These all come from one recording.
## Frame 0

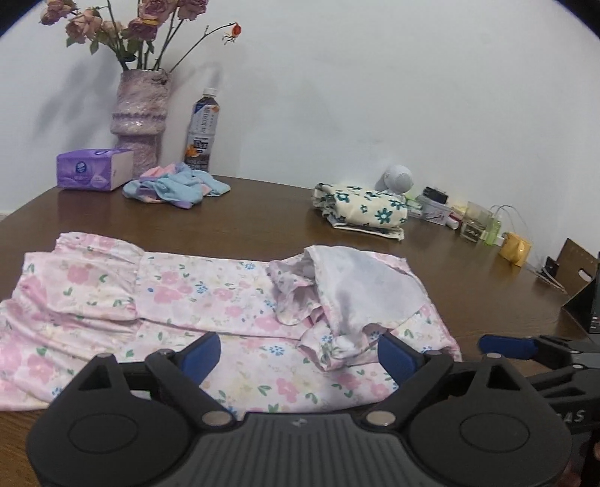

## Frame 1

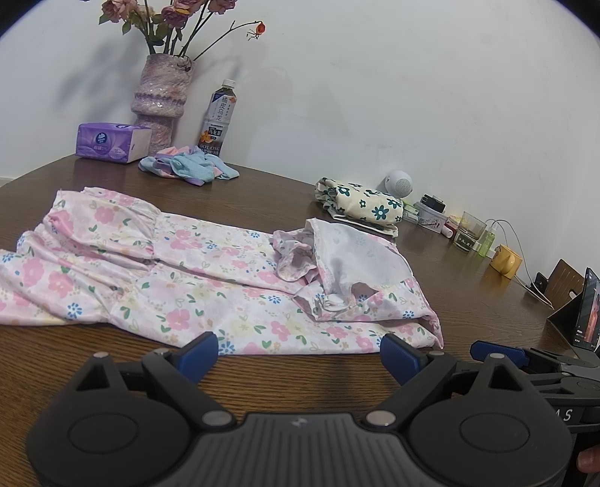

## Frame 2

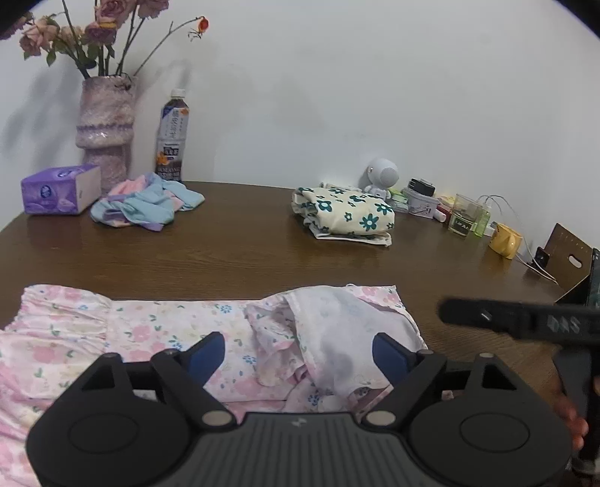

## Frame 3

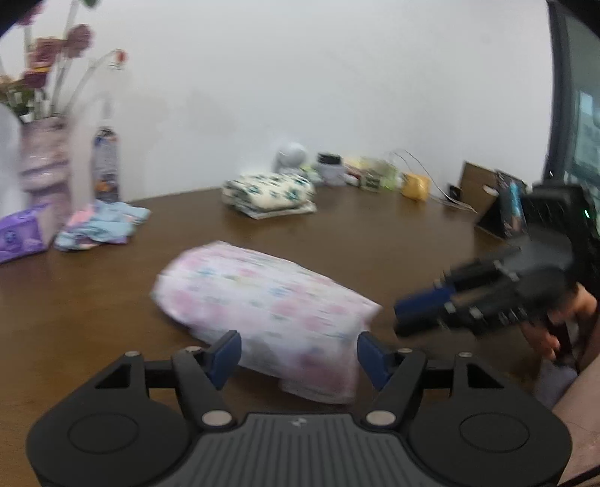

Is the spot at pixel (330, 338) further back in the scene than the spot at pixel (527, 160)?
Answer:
No
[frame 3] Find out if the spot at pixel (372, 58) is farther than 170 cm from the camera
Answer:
No
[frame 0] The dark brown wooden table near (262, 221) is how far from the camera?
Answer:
Close to 42.1 cm.
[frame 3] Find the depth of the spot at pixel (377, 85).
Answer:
It's 87.6 cm away.
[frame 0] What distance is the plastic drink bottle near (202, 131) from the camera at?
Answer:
Roughly 53.7 cm from the viewpoint.
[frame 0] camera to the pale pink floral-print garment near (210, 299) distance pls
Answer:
About 20.7 cm from the camera.
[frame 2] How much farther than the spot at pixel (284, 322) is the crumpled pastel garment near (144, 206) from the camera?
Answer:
About 14.2 cm further away.
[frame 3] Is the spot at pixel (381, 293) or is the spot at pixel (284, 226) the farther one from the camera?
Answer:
The spot at pixel (284, 226) is more distant.
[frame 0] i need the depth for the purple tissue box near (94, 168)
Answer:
Its depth is about 36.3 cm.
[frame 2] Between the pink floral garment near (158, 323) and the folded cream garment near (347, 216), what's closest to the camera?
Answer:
The pink floral garment is nearer.
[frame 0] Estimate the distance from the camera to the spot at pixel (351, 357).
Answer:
Maybe 18.3 cm.
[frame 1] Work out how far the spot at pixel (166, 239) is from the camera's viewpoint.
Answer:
Roughly 21.5 cm from the viewpoint.
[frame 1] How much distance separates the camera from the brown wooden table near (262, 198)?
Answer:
Maybe 46.9 cm.
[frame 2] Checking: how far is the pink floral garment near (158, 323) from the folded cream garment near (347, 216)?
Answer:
approx 32.2 cm
